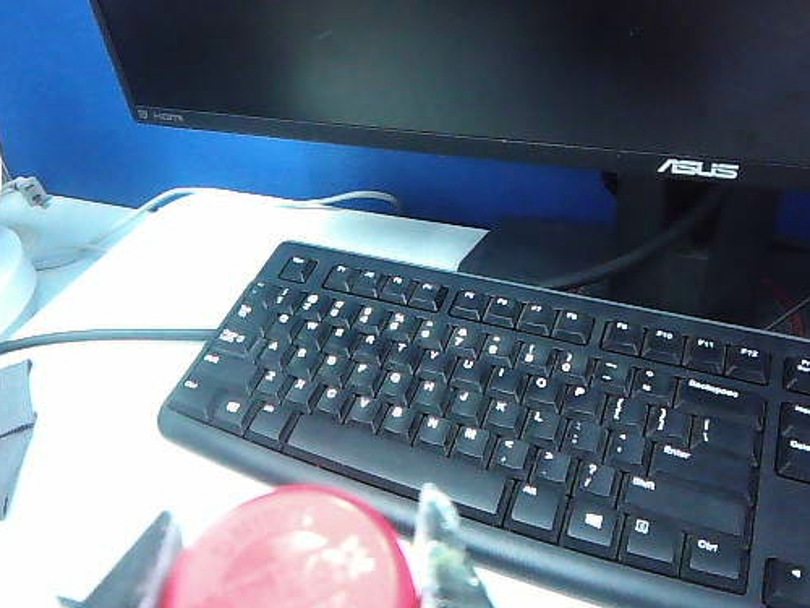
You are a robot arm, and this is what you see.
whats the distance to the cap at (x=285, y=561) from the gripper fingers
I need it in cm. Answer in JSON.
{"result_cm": 0.8}

